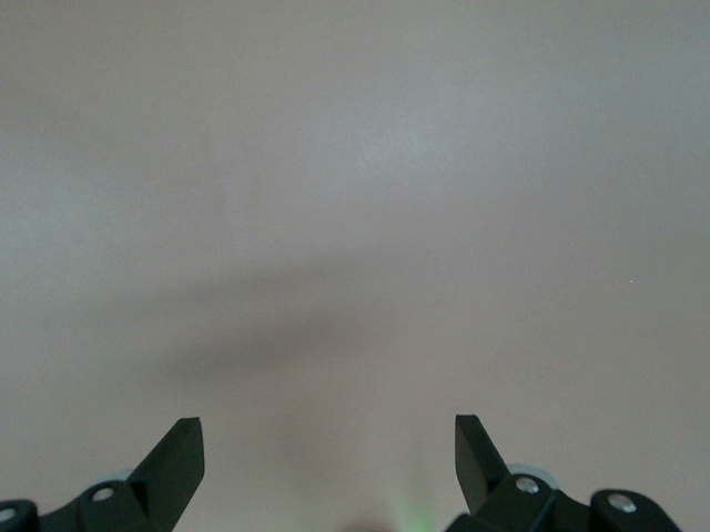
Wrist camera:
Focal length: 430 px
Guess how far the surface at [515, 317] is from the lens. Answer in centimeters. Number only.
64.2
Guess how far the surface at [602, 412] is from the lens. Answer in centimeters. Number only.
67.1
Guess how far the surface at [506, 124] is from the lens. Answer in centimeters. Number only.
59.5
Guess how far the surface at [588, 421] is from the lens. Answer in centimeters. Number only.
67.3
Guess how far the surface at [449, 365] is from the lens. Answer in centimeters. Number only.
65.4
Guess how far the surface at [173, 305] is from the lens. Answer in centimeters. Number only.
63.2
